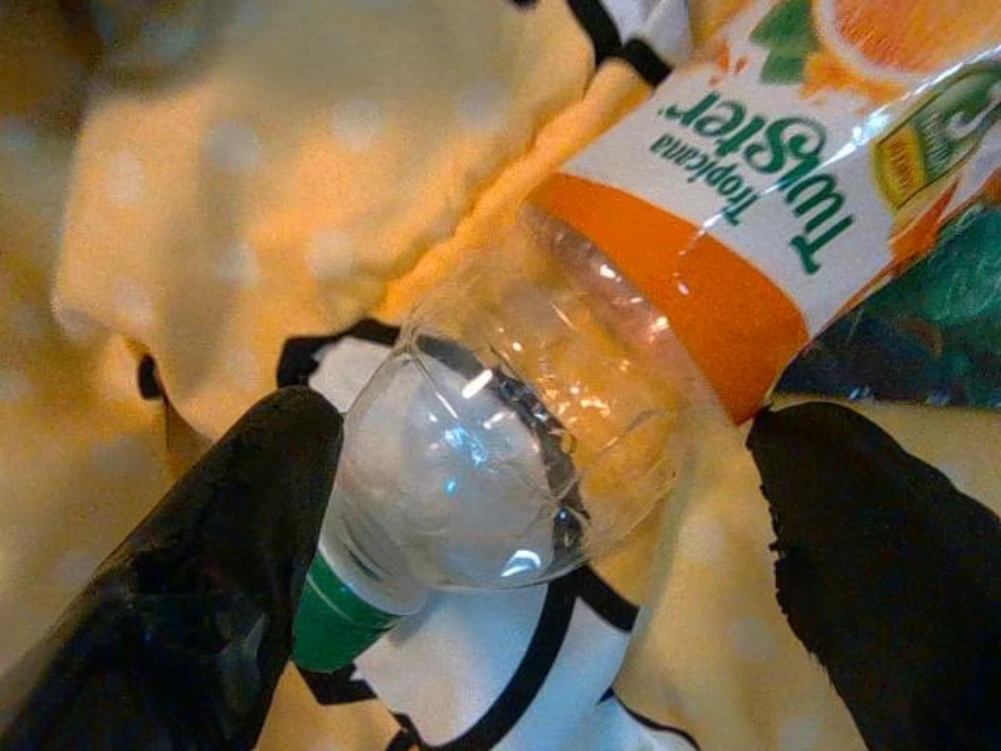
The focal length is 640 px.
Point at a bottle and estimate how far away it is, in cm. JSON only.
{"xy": [673, 266], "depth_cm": 8.7}
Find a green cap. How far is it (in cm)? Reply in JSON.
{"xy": [338, 625], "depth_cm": 11.8}
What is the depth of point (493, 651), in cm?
13.2
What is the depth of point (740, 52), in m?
0.10
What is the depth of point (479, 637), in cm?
13.3
